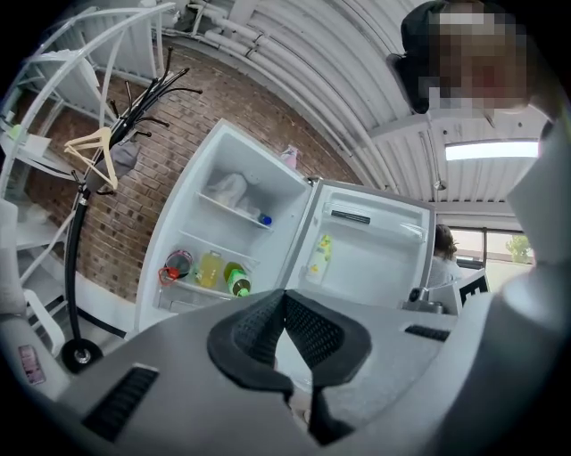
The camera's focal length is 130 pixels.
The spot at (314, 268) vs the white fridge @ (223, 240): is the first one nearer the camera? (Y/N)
Y

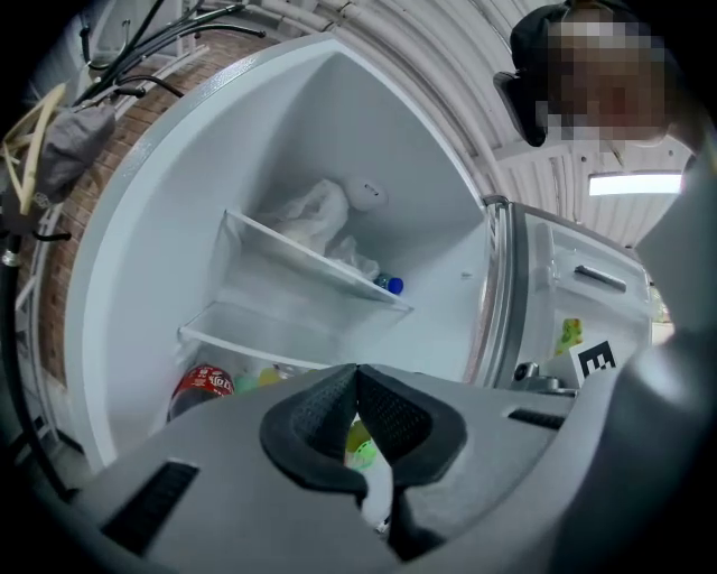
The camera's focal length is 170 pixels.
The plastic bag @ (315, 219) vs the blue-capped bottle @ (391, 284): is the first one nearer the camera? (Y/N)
Y

